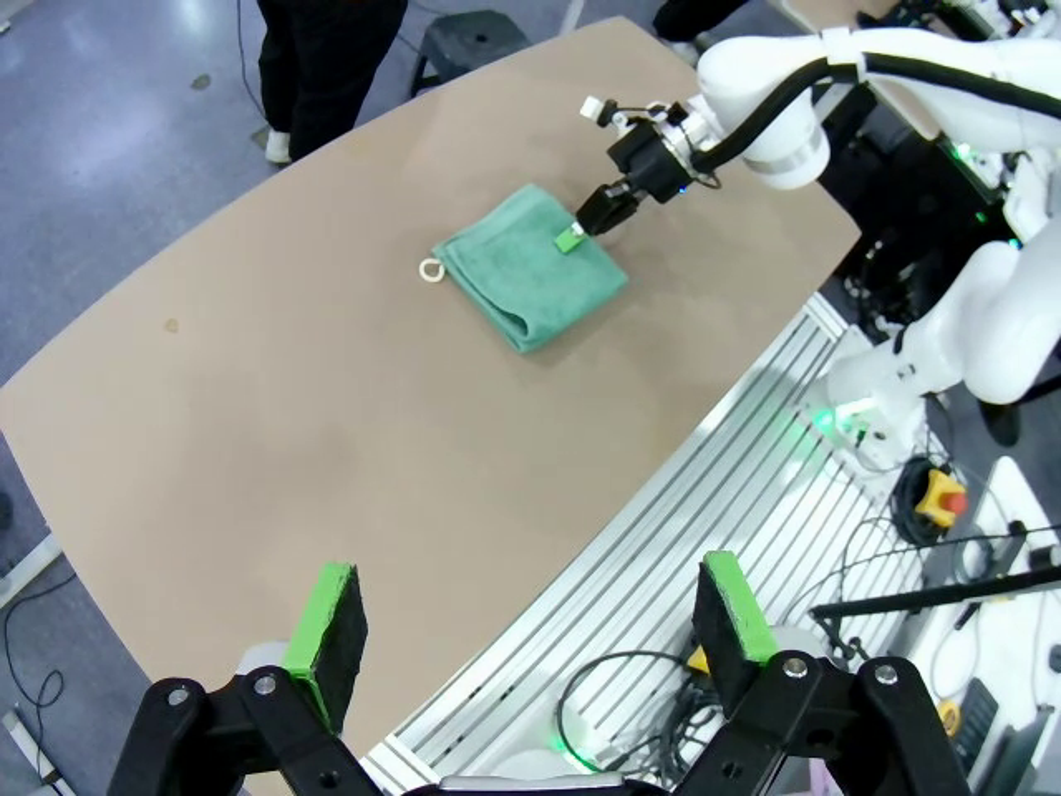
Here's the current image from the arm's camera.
> Let's figure out how wide the towel is. Measure in centimetres. A rough figure will do.
17 centimetres
> From this vantage point, how far off is the towel in centimetres? A rough figure will do.
71 centimetres
